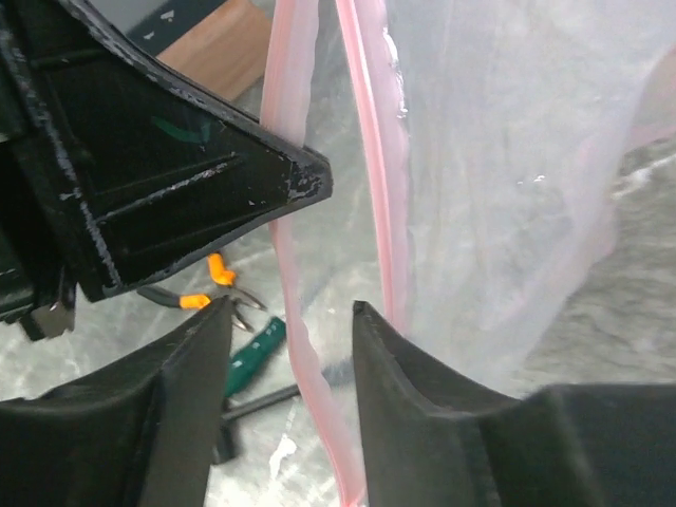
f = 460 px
Please give distance of the spot at pixel (227, 96) from the spot at pixel (129, 374). [cm] Digits only. 49
Tell me if the spot at pixel (158, 89) is beyond 20 cm from the camera. True or false? False
Estimate the camera's range to the spot at pixel (227, 96). [cm] Digits only. 52
which one closer to camera, the spot at pixel (440, 358) or the spot at pixel (303, 186)? spot at pixel (303, 186)
Which is further off, the spot at pixel (163, 392) or the spot at pixel (251, 63)? spot at pixel (251, 63)
the depth at the spot at pixel (129, 374)? [cm] Digits only. 8
In the actual world, the spot at pixel (251, 63) is how far from the spot at pixel (158, 89)? [cm] Digits only. 44
